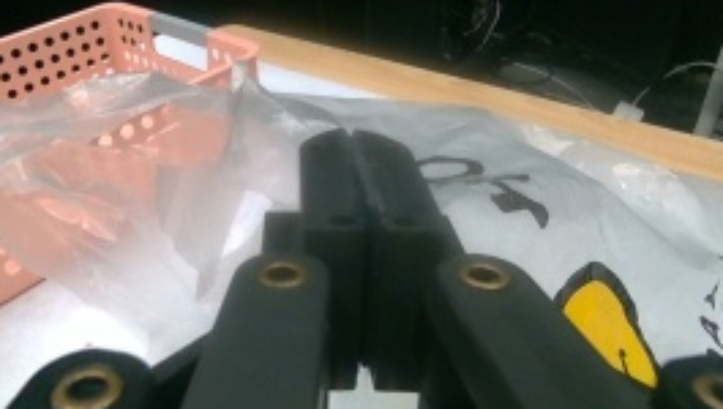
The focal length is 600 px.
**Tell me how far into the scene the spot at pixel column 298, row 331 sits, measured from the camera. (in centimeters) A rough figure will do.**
6 centimeters

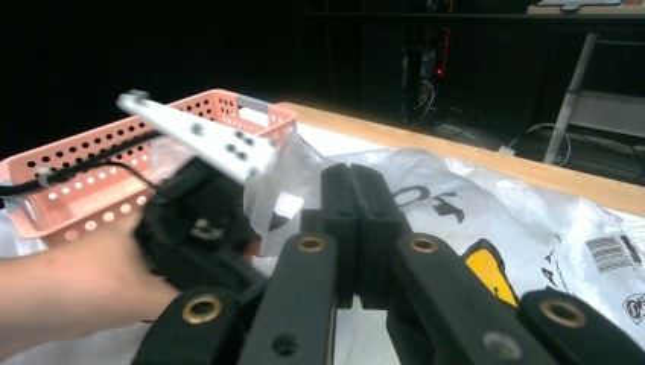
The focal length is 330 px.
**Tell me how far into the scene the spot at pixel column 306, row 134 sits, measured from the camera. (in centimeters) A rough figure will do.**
57 centimeters

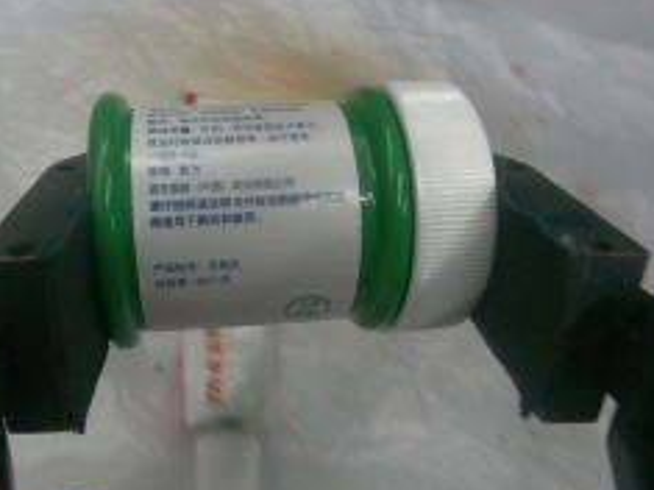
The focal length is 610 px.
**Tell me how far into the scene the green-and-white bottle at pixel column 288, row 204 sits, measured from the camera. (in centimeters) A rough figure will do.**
8 centimeters

